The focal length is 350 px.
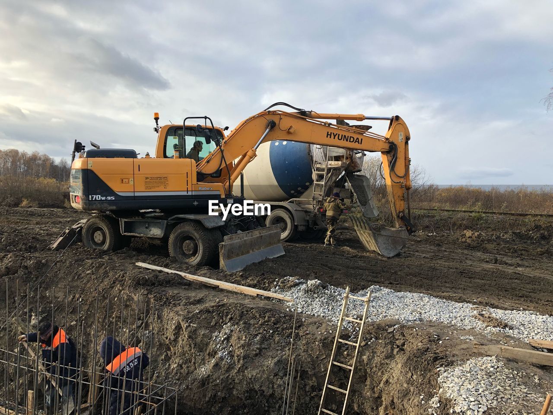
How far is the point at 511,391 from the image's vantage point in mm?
3016

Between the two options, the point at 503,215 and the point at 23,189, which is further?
the point at 23,189

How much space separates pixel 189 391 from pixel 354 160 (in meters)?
7.15

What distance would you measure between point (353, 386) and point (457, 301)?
2406 mm

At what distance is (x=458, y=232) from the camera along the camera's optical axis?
471 inches

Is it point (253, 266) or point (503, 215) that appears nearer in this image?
point (253, 266)

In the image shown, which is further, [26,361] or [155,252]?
[155,252]

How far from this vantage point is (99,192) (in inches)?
254

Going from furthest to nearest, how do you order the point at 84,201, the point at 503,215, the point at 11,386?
1. the point at 503,215
2. the point at 84,201
3. the point at 11,386

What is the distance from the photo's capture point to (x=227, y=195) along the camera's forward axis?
23.1 ft

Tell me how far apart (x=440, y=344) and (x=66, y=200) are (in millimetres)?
21271

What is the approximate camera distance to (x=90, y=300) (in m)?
5.64

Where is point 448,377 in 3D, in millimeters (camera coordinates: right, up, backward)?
(1612, -1592, -3256)

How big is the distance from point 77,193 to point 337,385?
225 inches

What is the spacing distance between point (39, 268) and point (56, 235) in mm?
3957

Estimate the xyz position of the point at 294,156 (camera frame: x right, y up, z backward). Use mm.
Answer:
(520, 1473, -10062)

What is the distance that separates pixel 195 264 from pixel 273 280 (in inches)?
65.8

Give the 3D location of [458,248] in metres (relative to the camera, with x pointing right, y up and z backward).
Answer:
(5.35, -1.22, -10.22)

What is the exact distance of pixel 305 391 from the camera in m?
3.92

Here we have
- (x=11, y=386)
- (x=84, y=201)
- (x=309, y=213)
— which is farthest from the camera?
(x=309, y=213)

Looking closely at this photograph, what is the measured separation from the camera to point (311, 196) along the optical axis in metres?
10.0

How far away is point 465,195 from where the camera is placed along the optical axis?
1961cm

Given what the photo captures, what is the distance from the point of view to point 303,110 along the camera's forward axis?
745 centimetres
